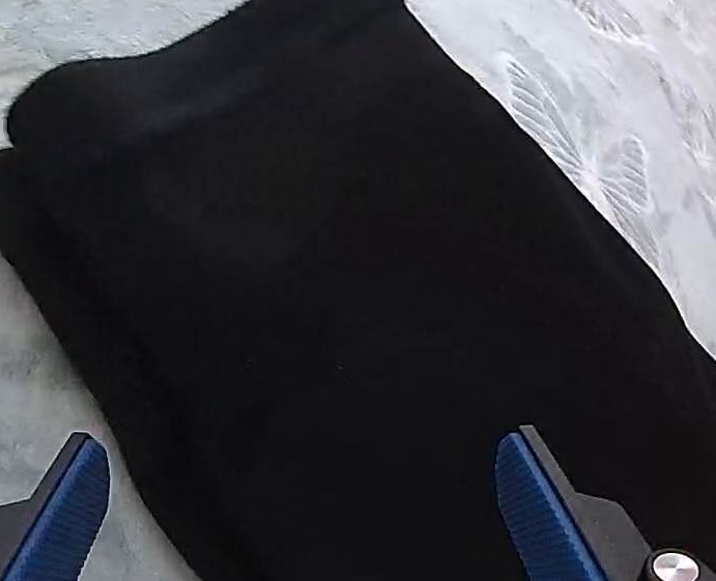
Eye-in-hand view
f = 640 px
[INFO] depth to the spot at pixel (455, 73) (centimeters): 22
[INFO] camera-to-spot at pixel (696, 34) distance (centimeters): 52
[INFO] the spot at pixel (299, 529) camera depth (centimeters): 15
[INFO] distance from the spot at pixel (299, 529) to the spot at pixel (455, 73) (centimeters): 16
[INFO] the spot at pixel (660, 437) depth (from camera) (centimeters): 22
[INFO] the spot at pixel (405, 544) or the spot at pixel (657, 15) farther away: spot at pixel (657, 15)
